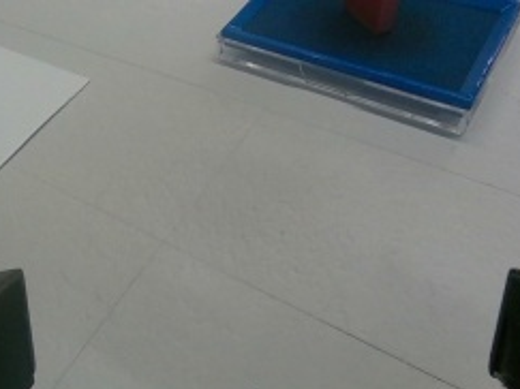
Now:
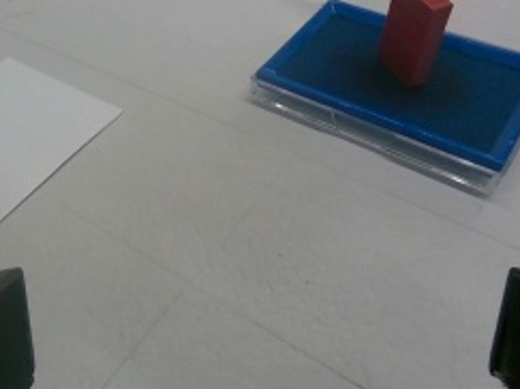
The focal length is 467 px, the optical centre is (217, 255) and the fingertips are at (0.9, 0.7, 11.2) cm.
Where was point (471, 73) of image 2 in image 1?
[438, 16]
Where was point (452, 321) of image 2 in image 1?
[429, 259]
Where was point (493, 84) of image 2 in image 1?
[460, 25]
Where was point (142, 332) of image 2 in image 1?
[118, 293]
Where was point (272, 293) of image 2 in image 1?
[248, 246]
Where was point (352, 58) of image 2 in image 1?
[317, 10]
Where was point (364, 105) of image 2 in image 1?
[332, 55]
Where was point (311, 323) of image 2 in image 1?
[288, 272]
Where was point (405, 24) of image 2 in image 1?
out of view
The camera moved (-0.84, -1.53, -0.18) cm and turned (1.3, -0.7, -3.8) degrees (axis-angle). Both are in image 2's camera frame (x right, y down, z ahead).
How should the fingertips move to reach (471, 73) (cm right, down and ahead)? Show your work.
In image 1: (438, 16)
Lens distortion: small
With the camera's turn undone = (438, 16) rotated by (-1.3, 0.7, 3.8) degrees = (458, 43)
Shift in y = 43 − 73 = -30 px
Pixels from centre = 43 − 255 = -212 px
Depth = (focal length × move down − pixels from centre × move ahead) / shift = (467 × (-1.53) − (-212) × (-0.18)) / (-30) = (-714.51 − 38.16) / (-30) = -752.67 / (-30) = 25.1 cm
Right of the camera ≈ 13.8 cm
Down from the camera ≈ -9.9 cm
From the fingertips = (right, down, depth) − fingertips = (13.8, -9.9, 25.1) − (0.9, 0.7, 11.2) = (12.9, -10.6, 13.9) cm
Between the fingers? no
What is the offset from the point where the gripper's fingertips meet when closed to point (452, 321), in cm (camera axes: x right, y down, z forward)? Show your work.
In image 1: (429, 259)
Lens distortion: small
With the camera's turn undone = (429, 259) rotated by (-1.3, 0.7, 3.8) degrees = (435, 284)
Shift in y = 284 − 321 = -37 px
Pixels from centre = 284 − 255 = 29 px
Depth = (focal length × move down − pixels from centre × move ahead) / shift = (467 × (-1.53) − 29 × (-0.18)) / (-37) = (-714.51 − (-5.22)) / (-37) = -709.29 / (-37) = 19.2 cm
Right of the camera = (x − centre x) × depth / focal length = (452 − 217) × 19.2 / 467 = 9.7 cm
Down from the camera = (y − centre y) × depth / focal length = (321 − 255) × 19.2 / 467 = 2.7 cm
From the fingertips = (right, down, depth) − fingertips = (9.7, 2.7, 19.2) − (0.9, 0.7, 11.2) = (8.8, 2.0, 8.0) cm
Between the fingers? no
